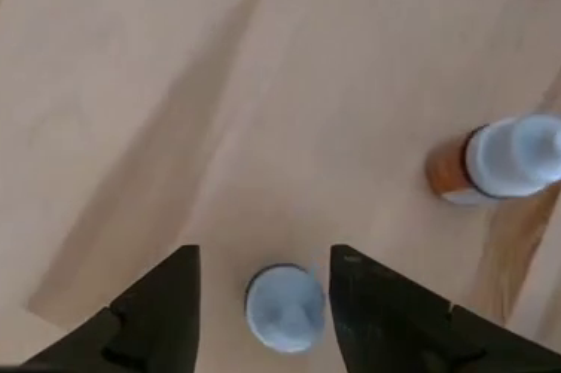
For alignment with the orange-bodied bottle at (502, 159), the direction of travel is right.
